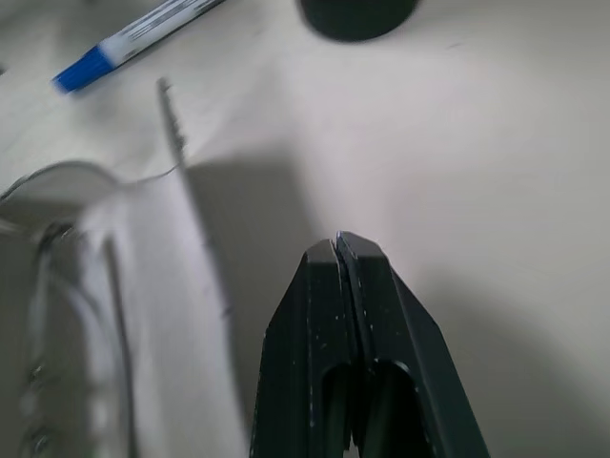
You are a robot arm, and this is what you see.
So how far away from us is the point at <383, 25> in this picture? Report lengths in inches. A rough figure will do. 7 inches.
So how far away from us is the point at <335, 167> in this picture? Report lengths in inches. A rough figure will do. 6 inches.
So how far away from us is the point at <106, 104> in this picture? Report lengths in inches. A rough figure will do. 8 inches.
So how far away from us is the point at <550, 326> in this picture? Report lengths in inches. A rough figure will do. 4 inches.
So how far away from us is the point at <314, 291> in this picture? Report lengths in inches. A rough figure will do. 3 inches.
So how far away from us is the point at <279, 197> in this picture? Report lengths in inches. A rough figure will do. 6 inches.
